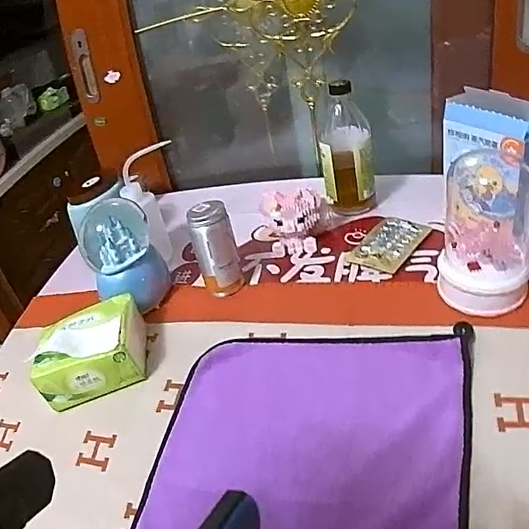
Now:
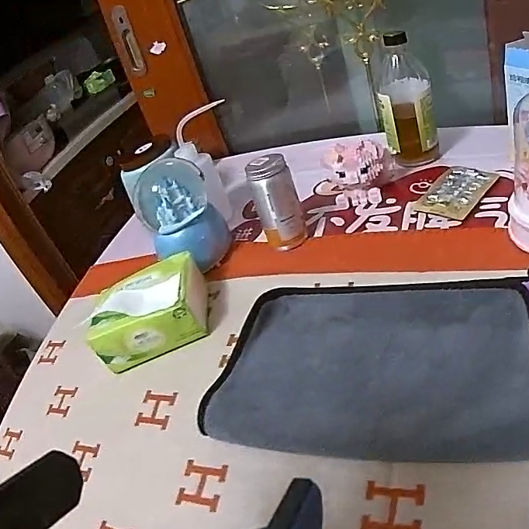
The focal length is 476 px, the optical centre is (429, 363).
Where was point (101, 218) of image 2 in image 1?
[45, 242]
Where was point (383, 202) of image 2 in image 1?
[318, 251]
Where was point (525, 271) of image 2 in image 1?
[451, 328]
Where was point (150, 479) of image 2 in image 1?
[91, 520]
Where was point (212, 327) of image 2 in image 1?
[150, 371]
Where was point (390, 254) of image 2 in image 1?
[322, 305]
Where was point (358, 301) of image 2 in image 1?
[290, 353]
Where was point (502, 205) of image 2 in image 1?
[432, 260]
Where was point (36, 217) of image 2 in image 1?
out of view
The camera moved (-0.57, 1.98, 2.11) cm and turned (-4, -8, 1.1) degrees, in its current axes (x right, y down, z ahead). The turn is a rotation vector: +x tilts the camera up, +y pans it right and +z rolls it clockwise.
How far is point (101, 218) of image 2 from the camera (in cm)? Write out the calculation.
Match in image 1: (45, 242)
Lens distortion: too large to triangulate
Depth by eye ≈ 133.3 cm
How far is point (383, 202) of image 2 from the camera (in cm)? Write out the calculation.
Match in image 1: (318, 251)
Lens distortion: too large to triangulate
Depth by eye ≈ 59.2 cm
